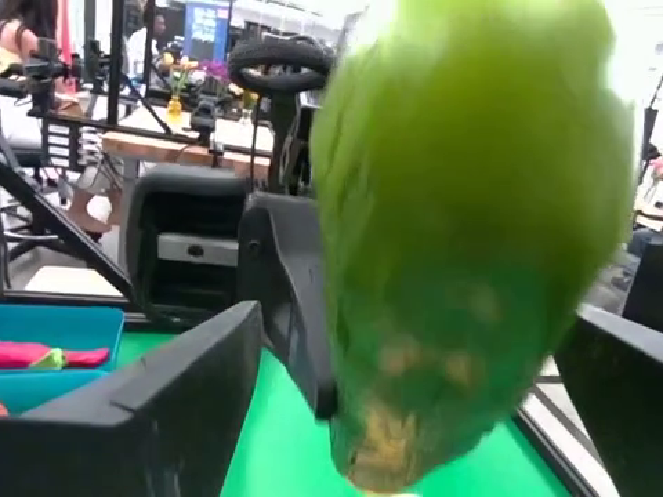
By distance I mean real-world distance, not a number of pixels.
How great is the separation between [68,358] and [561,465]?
655 mm

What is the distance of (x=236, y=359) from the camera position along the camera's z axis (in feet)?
0.297

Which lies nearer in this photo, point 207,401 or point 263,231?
point 207,401

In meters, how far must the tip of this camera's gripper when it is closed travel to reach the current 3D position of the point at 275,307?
0.068

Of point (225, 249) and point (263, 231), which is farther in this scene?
point (225, 249)

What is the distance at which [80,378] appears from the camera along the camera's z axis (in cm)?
52.4

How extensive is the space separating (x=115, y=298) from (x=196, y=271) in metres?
0.642

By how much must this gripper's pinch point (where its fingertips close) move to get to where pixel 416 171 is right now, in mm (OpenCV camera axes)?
(-4, -29, -46)

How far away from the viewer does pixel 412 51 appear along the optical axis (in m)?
0.060

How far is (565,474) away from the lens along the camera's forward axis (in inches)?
22.24

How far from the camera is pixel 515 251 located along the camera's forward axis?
0.208 feet

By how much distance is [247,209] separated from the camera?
0.565ft

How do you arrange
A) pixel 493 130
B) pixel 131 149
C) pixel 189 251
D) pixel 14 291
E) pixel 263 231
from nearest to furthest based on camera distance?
pixel 493 130 < pixel 263 231 < pixel 189 251 < pixel 14 291 < pixel 131 149

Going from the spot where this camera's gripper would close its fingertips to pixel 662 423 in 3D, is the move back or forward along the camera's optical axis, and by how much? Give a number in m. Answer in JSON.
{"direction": "back", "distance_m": 0.041}

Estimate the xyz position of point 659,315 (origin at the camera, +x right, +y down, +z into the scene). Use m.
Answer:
(2.327, 0.475, 3.011)

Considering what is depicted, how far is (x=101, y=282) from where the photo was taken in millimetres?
834

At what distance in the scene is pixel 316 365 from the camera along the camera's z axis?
12.1 centimetres

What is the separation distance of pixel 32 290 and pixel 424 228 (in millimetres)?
776

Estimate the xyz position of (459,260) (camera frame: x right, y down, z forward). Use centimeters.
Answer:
(1.9, 0.2, 6.7)

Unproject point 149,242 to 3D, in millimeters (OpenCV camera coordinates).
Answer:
(-72, -3, 181)

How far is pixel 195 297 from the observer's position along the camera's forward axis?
0.199m

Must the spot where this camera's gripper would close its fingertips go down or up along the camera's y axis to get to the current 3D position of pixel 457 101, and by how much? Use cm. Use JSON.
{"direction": "up", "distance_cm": 3.8}

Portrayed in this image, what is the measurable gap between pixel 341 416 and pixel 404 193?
2.55 inches

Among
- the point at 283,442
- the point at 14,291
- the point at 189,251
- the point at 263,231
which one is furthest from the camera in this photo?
the point at 14,291

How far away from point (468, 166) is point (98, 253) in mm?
732

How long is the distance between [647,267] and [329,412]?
3547 mm

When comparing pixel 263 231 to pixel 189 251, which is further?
pixel 189 251
